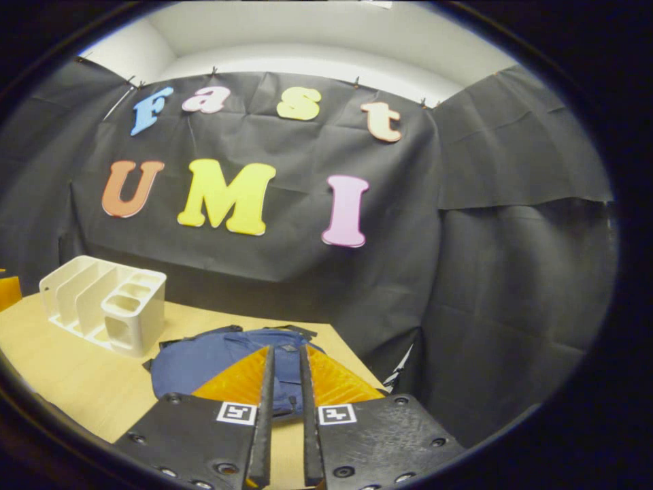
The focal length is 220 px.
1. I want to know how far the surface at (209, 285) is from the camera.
29.0 inches.
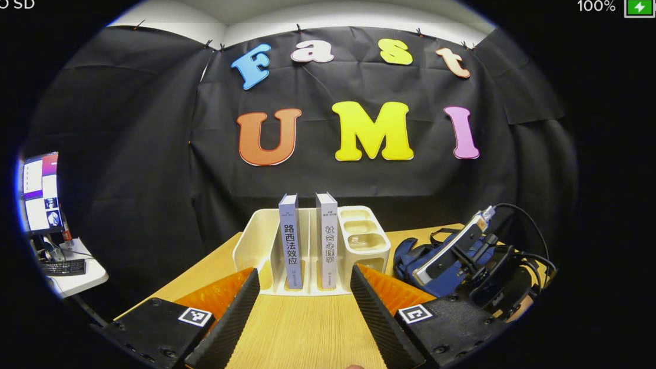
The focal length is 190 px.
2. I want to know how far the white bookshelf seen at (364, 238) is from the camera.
16.4 inches.
